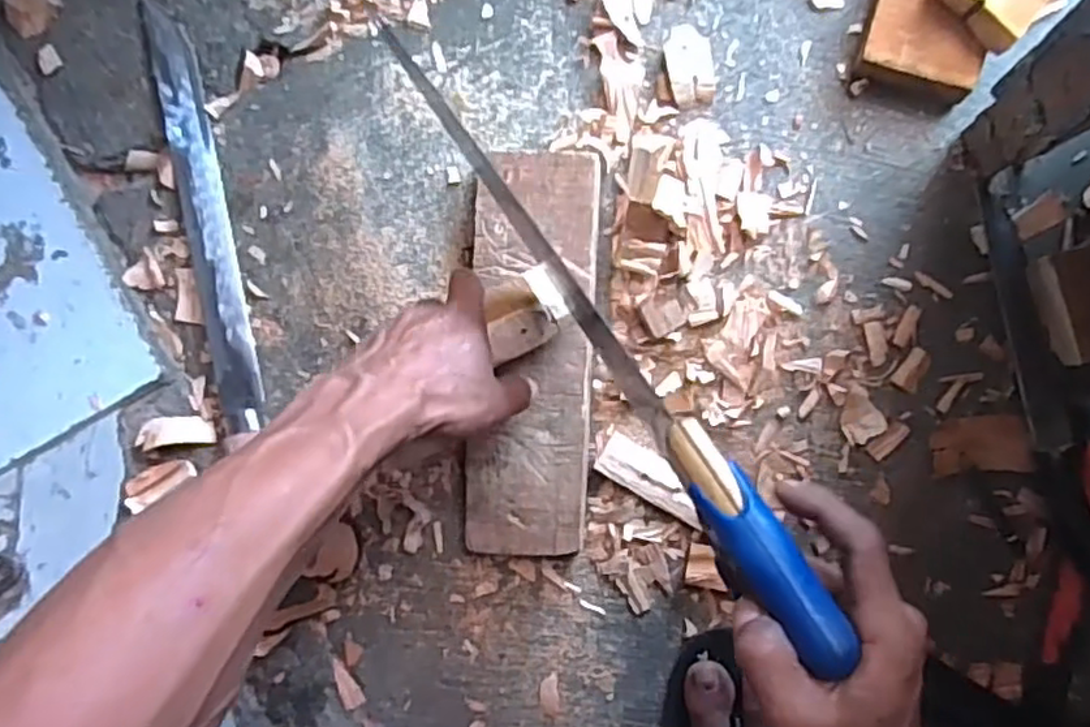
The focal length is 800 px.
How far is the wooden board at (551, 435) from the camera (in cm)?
56.2
